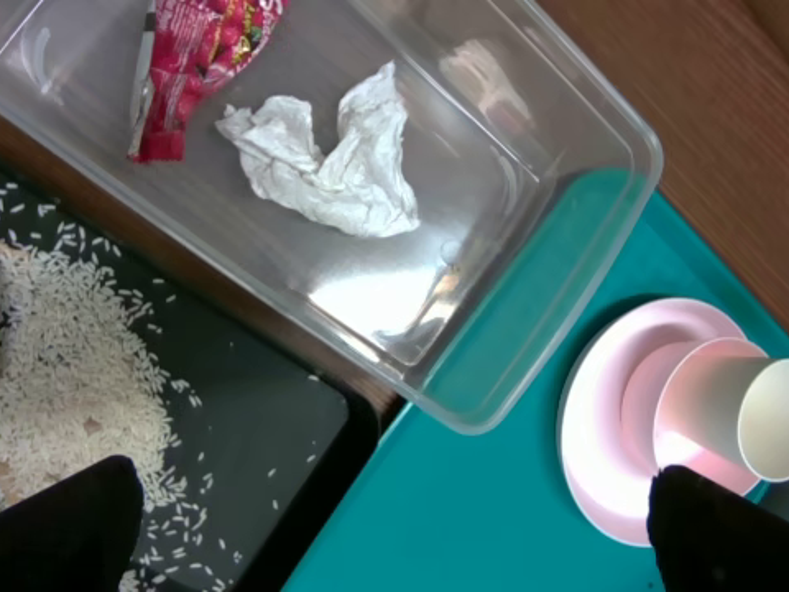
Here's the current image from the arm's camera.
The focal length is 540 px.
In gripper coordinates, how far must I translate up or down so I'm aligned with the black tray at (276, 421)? You'd move 0.141 m down.
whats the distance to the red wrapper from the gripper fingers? I estimate 0.269 m.
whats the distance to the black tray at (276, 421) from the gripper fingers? I estimate 0.249 m.
